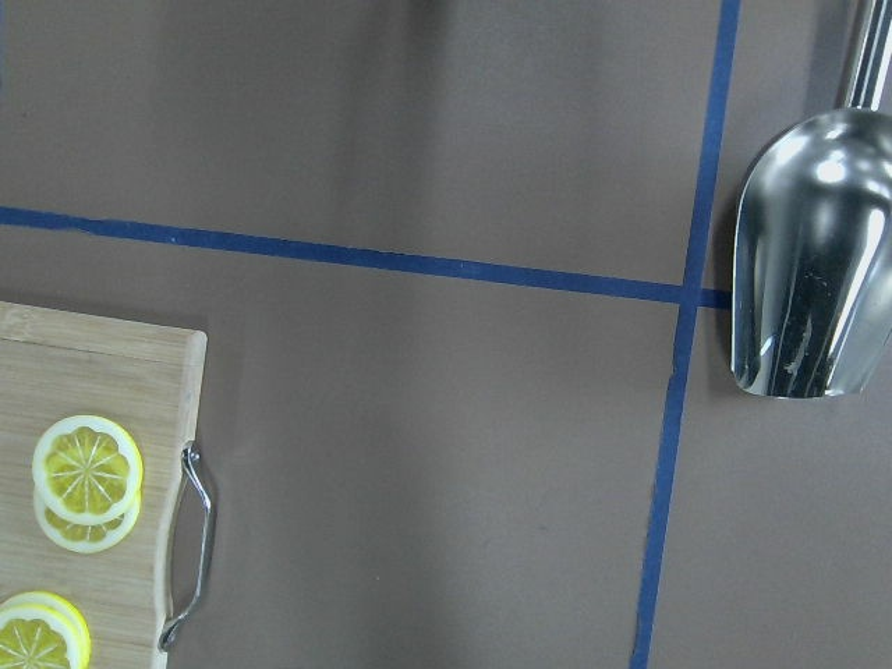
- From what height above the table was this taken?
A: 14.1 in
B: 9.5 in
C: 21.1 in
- A
